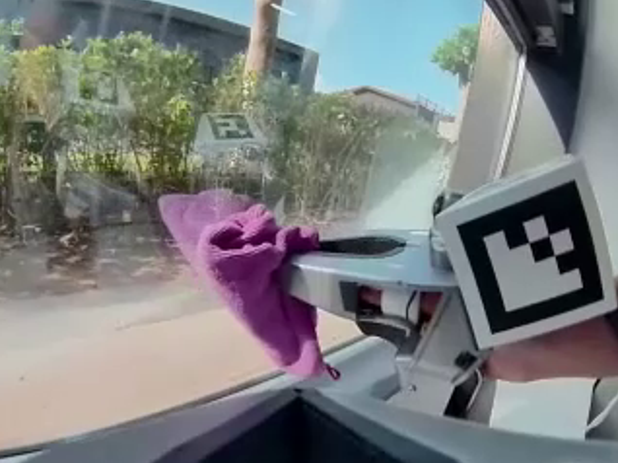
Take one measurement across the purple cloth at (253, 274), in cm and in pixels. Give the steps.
Real size ~ 7.8 cm
Edge pixels: (224, 301), (307, 227)
Size in pixels = sqrt((307 - 224)**2 + (301 - 227)**2) = 111 px
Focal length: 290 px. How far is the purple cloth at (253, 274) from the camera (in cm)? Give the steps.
Depth = focal length * real size / size in pixels = 290 * 7.8 / 111 = 20.4 cm
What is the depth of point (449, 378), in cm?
13.2
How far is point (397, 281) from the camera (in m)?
0.142
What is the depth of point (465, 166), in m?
0.626
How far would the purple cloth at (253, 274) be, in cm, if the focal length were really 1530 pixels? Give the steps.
Depth = focal length * real size / size in pixels = 1530 * 7.8 / 111 = 107.5 cm
